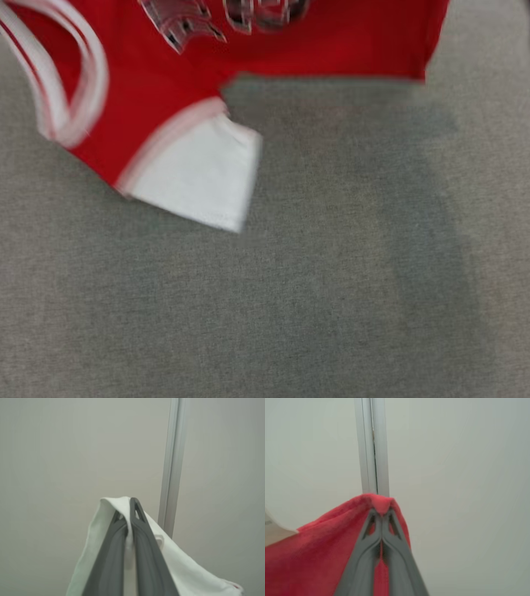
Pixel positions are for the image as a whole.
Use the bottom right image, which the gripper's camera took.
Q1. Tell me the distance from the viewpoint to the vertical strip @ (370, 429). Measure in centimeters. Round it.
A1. Roughly 46 centimeters from the viewpoint.

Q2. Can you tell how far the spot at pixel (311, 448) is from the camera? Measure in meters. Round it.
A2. About 0.48 meters.

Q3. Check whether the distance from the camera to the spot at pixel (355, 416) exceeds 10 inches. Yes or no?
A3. yes

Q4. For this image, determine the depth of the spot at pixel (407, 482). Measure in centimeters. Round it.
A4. Depth: 47 centimeters.

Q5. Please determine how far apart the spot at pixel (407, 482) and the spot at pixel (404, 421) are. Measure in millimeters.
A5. It comes to 148 millimeters.

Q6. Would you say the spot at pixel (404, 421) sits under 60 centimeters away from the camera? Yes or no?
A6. yes

